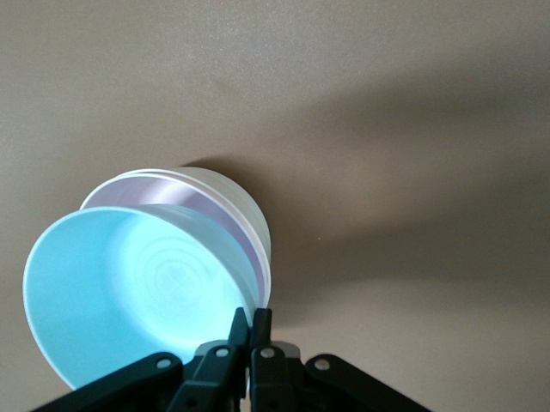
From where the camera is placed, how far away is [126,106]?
0.689 ft

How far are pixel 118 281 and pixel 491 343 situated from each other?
0.24 m

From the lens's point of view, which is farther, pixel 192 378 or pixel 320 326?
pixel 320 326

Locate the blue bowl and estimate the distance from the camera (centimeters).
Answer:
(137, 292), 19.6 centimeters

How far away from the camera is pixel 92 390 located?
96mm

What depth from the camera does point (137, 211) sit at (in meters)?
0.14

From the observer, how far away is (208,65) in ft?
0.62

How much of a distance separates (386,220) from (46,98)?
9.27 inches

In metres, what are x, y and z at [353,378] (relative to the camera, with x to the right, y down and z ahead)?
(0.024, 0.053, 0.102)

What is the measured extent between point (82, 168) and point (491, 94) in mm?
257

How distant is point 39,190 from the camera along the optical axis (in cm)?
25.1

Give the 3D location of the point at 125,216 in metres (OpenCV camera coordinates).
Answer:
(-0.082, 0.005, 0.180)

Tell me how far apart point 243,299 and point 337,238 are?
9.0 centimetres

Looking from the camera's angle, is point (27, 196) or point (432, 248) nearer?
point (432, 248)

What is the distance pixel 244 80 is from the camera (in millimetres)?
189

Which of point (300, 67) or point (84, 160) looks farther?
point (84, 160)

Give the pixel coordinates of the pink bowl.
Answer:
[214, 215]

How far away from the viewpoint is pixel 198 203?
0.20m

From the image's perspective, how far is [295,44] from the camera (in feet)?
0.58

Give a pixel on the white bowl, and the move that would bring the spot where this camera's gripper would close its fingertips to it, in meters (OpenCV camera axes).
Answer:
[245,211], offset (-0.007, -0.057, 0.023)
